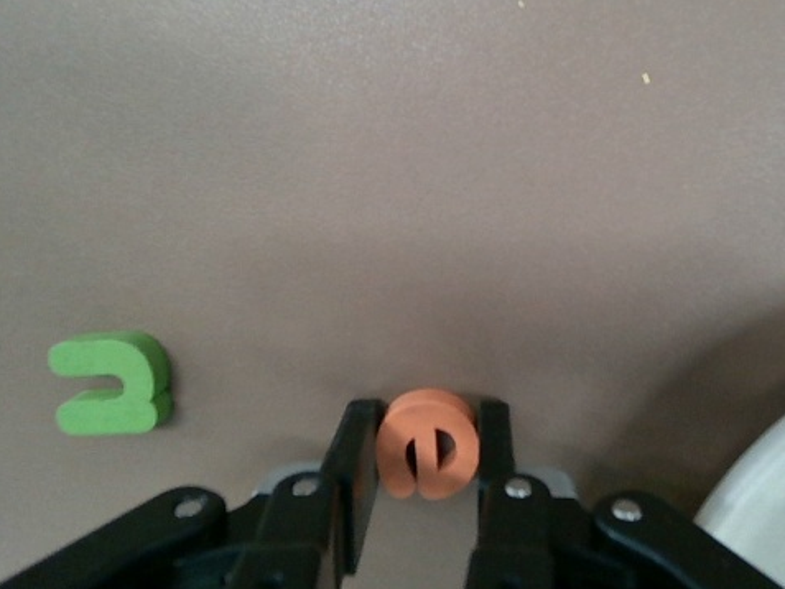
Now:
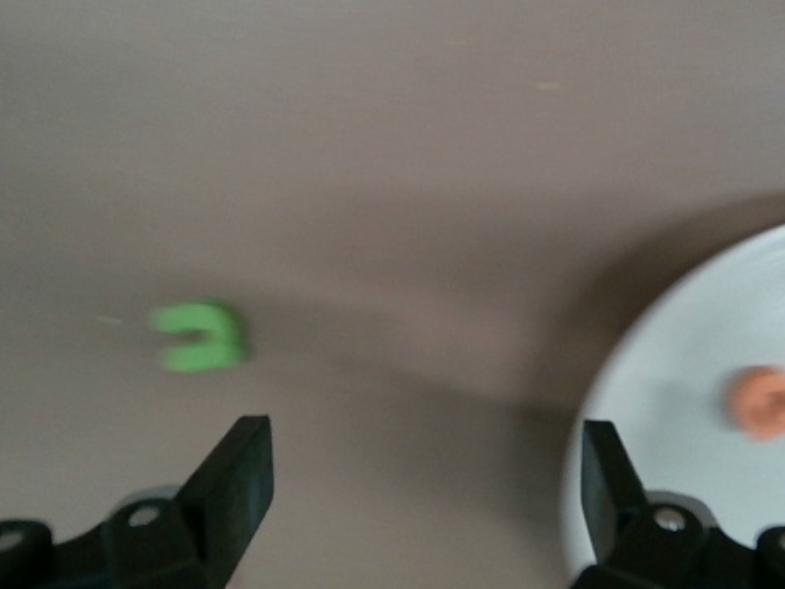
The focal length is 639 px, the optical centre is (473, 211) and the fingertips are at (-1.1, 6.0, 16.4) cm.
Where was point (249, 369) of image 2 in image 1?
[167, 438]
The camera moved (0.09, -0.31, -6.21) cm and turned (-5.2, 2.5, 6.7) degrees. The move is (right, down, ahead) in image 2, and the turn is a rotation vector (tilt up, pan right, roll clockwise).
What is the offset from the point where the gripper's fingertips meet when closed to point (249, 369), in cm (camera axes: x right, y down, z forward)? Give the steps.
Same point in image 1: (167, 438)
Lens distortion: small
With the camera's turn undone = (167, 438) rotated by (5.2, -2.5, -6.7) degrees = (167, 414)
Disparity in x = 167 - 249 = -82 px
Pixels from centre = 167 - 473 = -306 px
Depth = (focal length × move right - pixels from centre × move ahead) / disparity = (639 × 0.09 - (-306) × (-6.21)) / (-82) = (57.51 - 1900.26) / (-82) = -1842.75 / (-82) = 22.5 cm
Right of the camera = (x - centre x) × depth / focal length = (249 - 473) × 22.5 / 639 = -7.9 cm
Down from the camera = (y - centre y) × depth / focal length = (369 - 211) × 22.5 / 639 = 5.6 cm
From the fingertips = (right, down, depth) - fingertips = (-7.9, 5.6, 22.5) - (-1.1, 6.0, 16.4) = (-6.8, -0.4, 6.1) cm
Between the fingers? no
